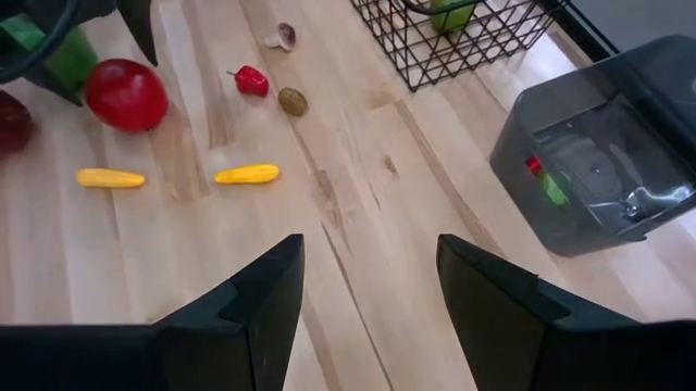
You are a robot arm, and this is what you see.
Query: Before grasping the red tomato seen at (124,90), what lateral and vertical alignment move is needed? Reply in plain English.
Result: 216 millimetres to the left and 30 millimetres up should do it.
